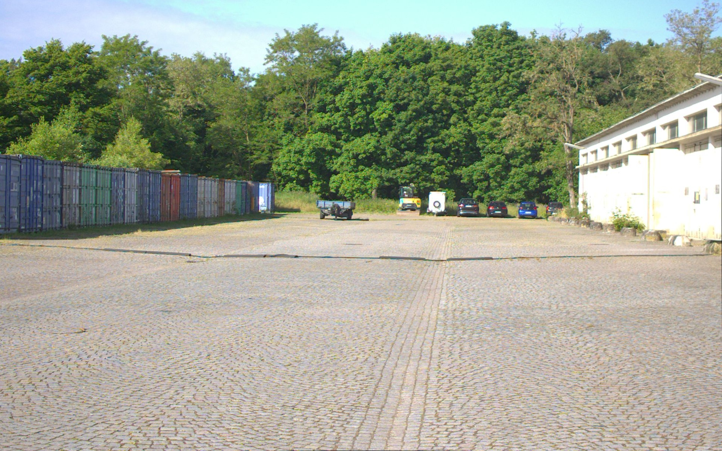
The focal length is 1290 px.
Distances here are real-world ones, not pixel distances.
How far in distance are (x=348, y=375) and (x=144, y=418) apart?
9.69ft

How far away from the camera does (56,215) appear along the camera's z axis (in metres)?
45.4

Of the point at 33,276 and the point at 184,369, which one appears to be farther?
the point at 33,276

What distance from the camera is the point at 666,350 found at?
1278 centimetres

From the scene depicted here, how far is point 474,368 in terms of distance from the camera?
11574mm

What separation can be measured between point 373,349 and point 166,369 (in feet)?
9.29

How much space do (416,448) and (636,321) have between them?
8601mm

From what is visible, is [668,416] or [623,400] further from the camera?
[623,400]

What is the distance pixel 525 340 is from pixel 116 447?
708 centimetres

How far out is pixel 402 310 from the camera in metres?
17.8

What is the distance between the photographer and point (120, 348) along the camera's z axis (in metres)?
12.1

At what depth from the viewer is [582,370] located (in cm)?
1134

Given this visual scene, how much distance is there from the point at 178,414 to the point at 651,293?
13.6 metres

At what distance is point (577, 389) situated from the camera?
33.6 ft

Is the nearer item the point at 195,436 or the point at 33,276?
the point at 195,436

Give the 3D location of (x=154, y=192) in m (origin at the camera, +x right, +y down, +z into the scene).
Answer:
(-9.64, -1.31, 60.74)

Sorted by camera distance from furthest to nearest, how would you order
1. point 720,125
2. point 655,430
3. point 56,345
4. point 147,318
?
point 720,125
point 147,318
point 56,345
point 655,430

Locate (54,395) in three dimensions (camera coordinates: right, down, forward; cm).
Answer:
(-220, 125, 933)

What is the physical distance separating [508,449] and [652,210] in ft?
178

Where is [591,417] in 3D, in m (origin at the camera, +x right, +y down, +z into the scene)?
(1.60, 1.35, 8.86)

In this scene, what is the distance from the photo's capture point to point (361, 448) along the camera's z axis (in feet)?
26.0

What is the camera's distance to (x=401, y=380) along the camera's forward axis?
435 inches

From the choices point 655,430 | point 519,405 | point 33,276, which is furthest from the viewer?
point 33,276
